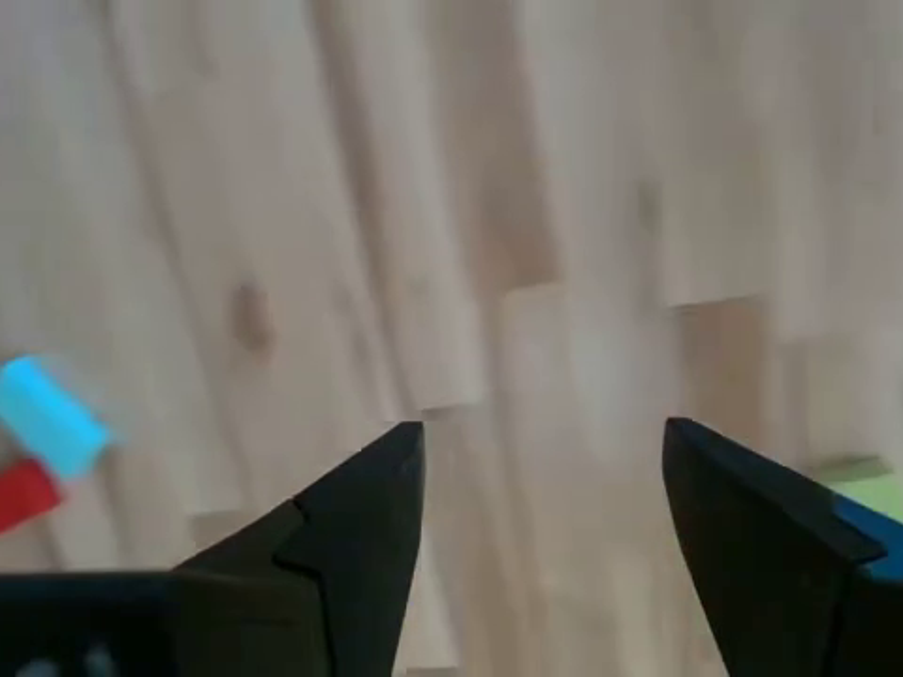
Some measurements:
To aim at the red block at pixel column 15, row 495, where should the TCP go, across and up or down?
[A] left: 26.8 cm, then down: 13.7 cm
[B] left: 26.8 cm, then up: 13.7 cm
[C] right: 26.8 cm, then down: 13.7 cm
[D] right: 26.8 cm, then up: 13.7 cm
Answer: A
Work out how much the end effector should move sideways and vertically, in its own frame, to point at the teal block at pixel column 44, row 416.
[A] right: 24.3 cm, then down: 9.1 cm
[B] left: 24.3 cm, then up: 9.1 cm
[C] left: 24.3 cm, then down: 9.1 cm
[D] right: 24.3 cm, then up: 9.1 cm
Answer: C
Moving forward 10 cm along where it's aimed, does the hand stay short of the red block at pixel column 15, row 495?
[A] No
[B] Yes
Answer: B
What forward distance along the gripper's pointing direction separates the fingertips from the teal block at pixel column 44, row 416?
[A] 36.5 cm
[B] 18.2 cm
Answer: B
